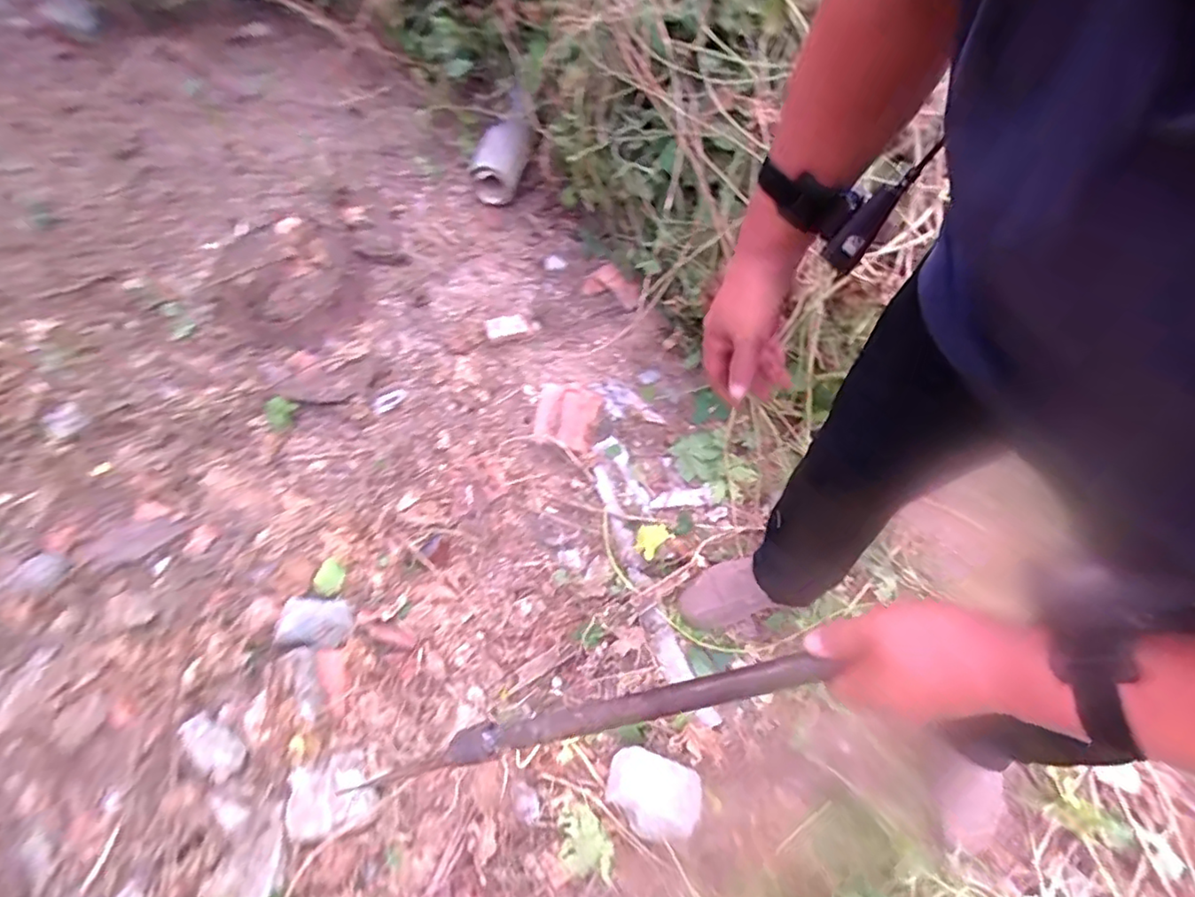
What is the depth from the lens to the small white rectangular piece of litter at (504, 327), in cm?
123.6
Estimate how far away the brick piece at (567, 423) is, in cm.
114.6
